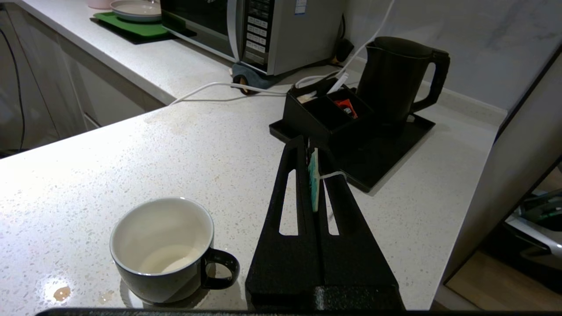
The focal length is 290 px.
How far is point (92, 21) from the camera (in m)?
1.014
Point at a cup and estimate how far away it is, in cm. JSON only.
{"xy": [160, 242], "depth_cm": 30.4}
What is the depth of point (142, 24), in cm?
98.8
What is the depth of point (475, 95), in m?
0.796
